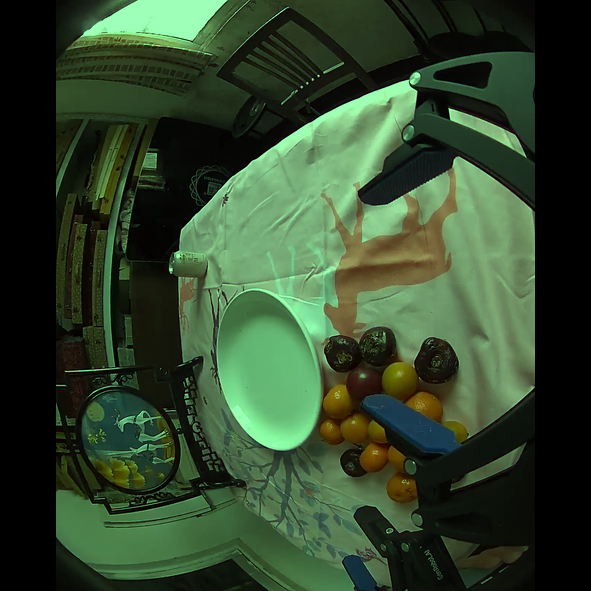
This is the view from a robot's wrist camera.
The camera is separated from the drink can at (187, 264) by 19.4 in.
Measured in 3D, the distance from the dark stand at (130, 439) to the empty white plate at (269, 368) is 18.0 in.
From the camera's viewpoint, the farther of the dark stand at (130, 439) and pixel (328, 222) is the dark stand at (130, 439).
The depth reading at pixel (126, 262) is 41.0 in.
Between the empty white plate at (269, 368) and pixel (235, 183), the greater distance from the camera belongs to pixel (235, 183).
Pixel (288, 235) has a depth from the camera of 12.5 in.
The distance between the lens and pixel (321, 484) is 10.5 in.
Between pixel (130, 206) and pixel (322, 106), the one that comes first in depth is pixel (322, 106).
